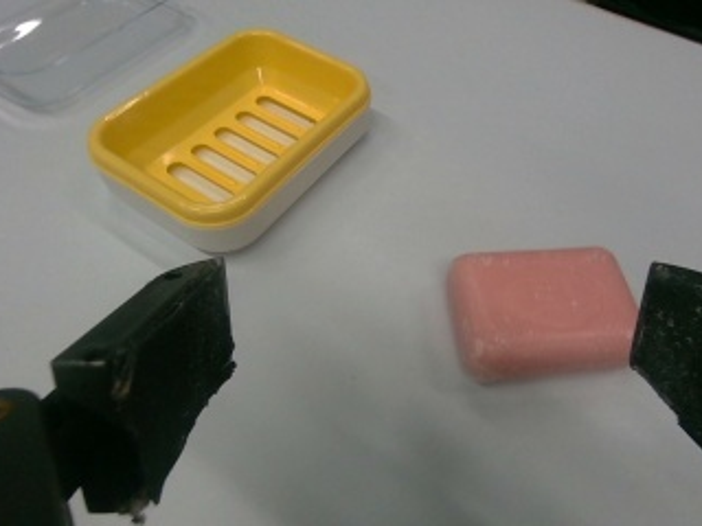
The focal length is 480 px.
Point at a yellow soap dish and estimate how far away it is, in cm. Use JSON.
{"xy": [218, 145], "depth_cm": 25.7}
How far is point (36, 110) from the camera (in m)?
0.277
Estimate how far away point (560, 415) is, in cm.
20.2
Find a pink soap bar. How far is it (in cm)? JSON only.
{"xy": [542, 303], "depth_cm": 19.7}
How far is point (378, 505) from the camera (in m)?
0.177
